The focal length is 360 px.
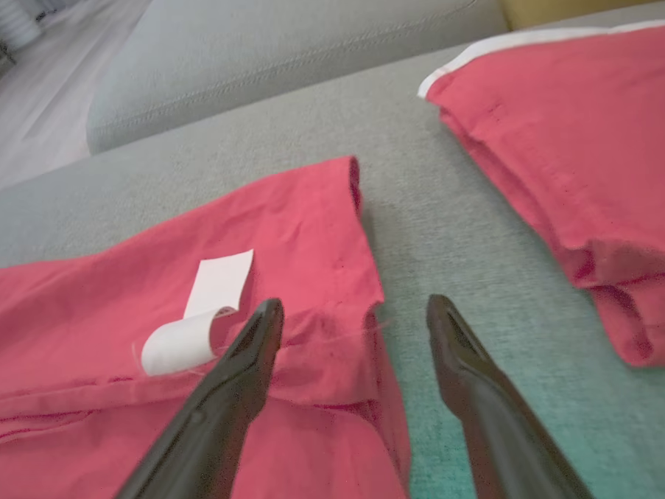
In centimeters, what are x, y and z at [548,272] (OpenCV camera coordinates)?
(8.0, 0.8, 13.0)

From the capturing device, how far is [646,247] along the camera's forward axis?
0.319 ft

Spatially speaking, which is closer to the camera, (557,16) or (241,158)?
(241,158)

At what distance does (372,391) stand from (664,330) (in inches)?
3.46

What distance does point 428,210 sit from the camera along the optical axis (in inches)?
6.43

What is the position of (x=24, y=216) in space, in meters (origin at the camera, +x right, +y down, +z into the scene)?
(-0.232, -0.025, 0.281)

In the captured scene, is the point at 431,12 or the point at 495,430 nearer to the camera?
the point at 495,430

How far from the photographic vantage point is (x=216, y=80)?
0.43 meters

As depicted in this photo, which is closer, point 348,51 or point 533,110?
point 533,110

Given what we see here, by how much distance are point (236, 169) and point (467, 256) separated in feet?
0.49

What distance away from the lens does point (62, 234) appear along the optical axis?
0.24 metres

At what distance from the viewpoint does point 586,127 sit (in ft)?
0.41

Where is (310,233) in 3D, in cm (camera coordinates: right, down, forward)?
(-0.9, -0.6, 14.9)

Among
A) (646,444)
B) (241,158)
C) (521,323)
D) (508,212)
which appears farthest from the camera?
(241,158)

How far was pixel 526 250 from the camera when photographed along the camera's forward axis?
0.452ft

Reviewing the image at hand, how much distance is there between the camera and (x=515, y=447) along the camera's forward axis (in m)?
0.06

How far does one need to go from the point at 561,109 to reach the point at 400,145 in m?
0.08

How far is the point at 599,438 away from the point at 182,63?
51.9cm

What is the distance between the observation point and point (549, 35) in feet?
0.58

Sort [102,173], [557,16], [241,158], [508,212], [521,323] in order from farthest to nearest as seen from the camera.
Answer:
[557,16] > [102,173] > [241,158] > [508,212] > [521,323]

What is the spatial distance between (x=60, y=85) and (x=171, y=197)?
208.2cm

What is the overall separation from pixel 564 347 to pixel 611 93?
0.09 metres

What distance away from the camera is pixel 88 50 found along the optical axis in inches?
78.32
